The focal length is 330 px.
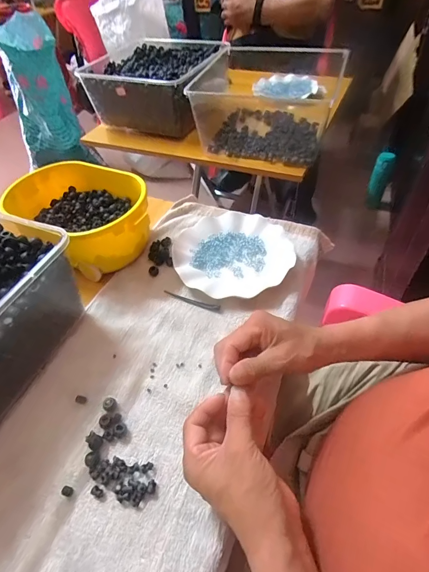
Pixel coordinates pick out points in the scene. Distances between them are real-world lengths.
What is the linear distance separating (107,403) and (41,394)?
0.296ft

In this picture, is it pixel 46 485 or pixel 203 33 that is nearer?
pixel 46 485

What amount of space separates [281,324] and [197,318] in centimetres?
14.7

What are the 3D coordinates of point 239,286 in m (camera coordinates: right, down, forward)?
(0.037, 0.001, 0.496)

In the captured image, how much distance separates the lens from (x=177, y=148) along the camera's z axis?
804 millimetres

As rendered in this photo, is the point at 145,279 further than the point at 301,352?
Yes

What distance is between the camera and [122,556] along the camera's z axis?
304 millimetres

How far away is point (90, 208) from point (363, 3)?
148.0 cm

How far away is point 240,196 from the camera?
142.1 cm

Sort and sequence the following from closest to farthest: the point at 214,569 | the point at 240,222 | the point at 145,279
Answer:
the point at 214,569 < the point at 145,279 < the point at 240,222

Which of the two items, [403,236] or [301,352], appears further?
[403,236]

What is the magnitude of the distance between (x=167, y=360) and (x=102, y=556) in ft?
0.663

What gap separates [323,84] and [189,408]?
1.052 metres

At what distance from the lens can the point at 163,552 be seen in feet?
0.999

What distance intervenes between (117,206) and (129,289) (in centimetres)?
15.9

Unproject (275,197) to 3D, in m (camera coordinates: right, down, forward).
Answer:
(0.258, -0.374, 1.414)

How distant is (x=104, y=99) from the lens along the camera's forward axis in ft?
2.703

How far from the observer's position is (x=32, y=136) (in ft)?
4.861

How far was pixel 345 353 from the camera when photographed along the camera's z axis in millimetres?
357

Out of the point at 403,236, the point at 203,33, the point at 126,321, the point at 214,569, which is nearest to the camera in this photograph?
the point at 214,569

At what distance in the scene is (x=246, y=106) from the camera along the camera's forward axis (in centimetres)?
90.1

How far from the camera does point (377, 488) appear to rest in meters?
0.258

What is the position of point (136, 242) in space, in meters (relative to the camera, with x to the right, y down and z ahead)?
(-0.120, -0.066, 0.511)
